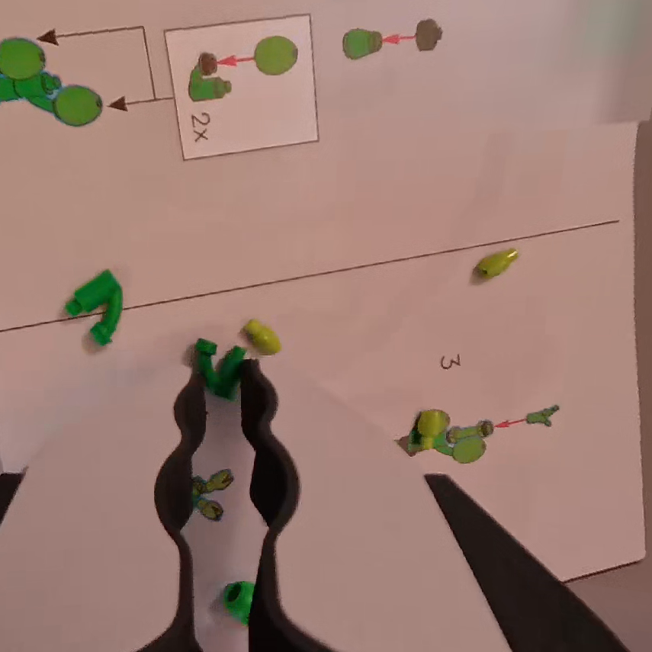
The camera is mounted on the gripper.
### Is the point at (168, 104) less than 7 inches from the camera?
yep

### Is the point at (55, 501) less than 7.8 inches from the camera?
yep

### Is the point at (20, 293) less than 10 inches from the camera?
yep

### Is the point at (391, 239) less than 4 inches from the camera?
nope

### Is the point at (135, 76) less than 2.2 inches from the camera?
nope

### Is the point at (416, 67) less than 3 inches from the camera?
nope

